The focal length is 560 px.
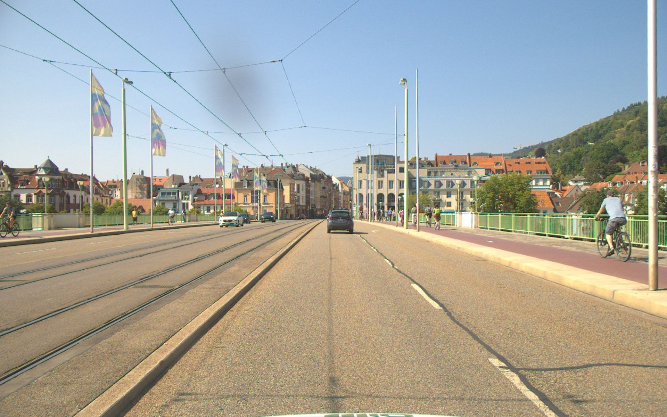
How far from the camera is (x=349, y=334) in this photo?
6.91 m

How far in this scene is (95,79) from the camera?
118 feet

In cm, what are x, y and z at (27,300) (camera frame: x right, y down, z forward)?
(-487, 142, 877)

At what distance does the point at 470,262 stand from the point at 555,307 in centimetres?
746

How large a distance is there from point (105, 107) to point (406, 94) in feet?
69.4

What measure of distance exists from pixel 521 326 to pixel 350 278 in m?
5.22

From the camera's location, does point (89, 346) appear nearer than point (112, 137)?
Yes

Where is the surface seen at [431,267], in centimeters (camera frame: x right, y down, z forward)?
(243, 157, 1476)

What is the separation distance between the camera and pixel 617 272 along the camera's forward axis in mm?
11913

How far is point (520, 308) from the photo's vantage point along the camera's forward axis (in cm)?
877

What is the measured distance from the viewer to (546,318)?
8.07 meters

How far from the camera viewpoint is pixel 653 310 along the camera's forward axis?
8.64m

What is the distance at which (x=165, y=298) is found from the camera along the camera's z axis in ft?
28.9

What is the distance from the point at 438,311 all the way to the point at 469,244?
13917mm

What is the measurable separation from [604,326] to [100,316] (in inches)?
266

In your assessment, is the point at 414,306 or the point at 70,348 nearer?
the point at 70,348

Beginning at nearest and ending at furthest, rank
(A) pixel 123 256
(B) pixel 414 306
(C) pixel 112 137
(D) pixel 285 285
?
(B) pixel 414 306, (D) pixel 285 285, (A) pixel 123 256, (C) pixel 112 137

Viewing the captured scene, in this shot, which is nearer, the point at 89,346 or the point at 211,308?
the point at 89,346

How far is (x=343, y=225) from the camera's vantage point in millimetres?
35916

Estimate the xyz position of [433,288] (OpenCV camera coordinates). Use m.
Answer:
(1.85, 1.55, 10.98)

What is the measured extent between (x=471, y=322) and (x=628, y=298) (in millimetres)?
3480

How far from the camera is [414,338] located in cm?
665

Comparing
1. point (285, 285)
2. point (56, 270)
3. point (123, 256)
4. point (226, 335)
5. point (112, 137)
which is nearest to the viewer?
point (226, 335)
